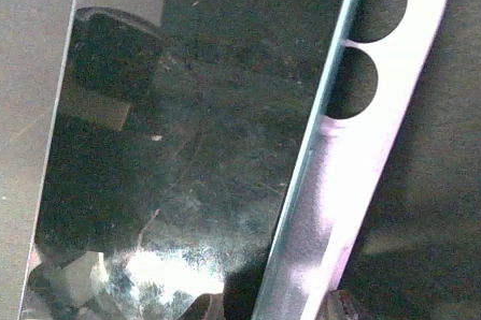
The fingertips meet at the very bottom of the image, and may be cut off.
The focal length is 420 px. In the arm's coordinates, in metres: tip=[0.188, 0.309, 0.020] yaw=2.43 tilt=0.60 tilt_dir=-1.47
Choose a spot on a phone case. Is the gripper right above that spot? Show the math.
Phone case: at (316, 233)
Where the gripper would land: (280, 310)
Error right in the image ≈ 0.009 m
Error up in the image ≈ 0.018 m
Image right, in the arm's axes = (cos(yaw), sin(yaw)) = (cos(2.43), sin(2.43)) = (-0.757, 0.653)
Image up, in the arm's axes = (-sin(yaw), cos(yaw)) = (-0.653, -0.757)
Move = error right × image right + error up × image up = 0.009 × (-0.757, 0.653) + 0.018 × (-0.653, -0.757) = (-0.019, -0.008) m
Target = tip + move = (0.188, 0.309) + (-0.019, -0.008) = (0.169, 0.301) m
Length of the move = √((-0.019)² + (-0.008)²) = 0.021 m
Lined up (within 0.02 m)? 0.021 ≥ 0.02, so no
